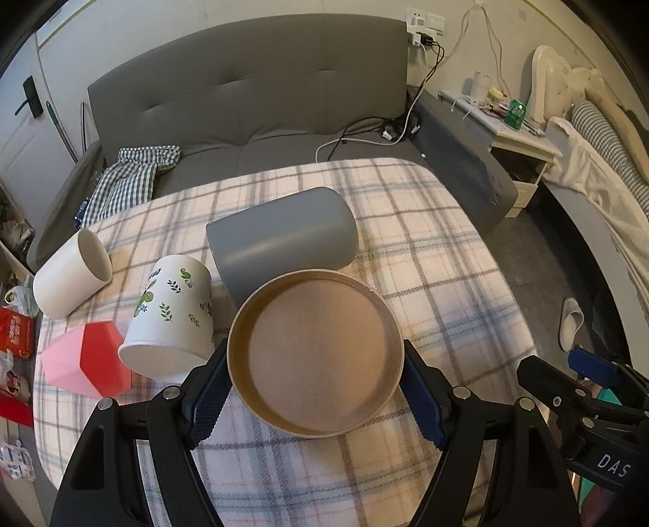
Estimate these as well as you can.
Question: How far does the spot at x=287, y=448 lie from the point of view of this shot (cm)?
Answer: Roughly 14.3 cm

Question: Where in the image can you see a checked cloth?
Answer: x=129, y=174

